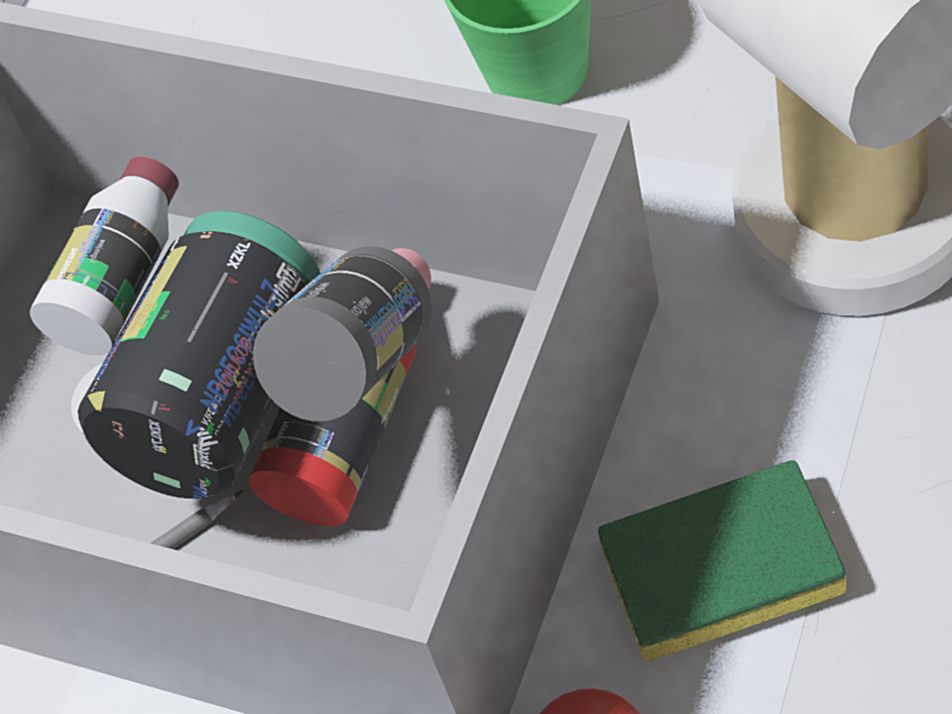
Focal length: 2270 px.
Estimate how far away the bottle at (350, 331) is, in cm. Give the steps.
Physical span ≈ 5.9 cm
Endpoints: (305, 286), (389, 370)
Apparent span = √((389 - 305)² + (370 - 286)²) = 119 px
Depth = focal length × physical span / apparent span = 2270 × 5.9 / 119 = 112.5 cm
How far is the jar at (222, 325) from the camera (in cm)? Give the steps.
Physical span ≈ 15.4 cm
Endpoints: (134, 481), (278, 228)
Apparent span = √((278 - 134)² + (481 - 228)²) = 291 px
Depth = focal length × physical span / apparent span = 2270 × 15.4 / 291 = 120.1 cm
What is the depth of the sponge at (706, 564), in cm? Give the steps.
Physical span ≈ 11.2 cm
Endpoints: (619, 595), (824, 524)
Apparent span = √((824 - 619)² + (595 - 524)²) = 217 px
Depth = focal length × physical span / apparent span = 2270 × 11.2 / 217 = 117.2 cm
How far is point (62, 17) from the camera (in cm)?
124.7
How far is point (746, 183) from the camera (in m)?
1.281
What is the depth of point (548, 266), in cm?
110.9
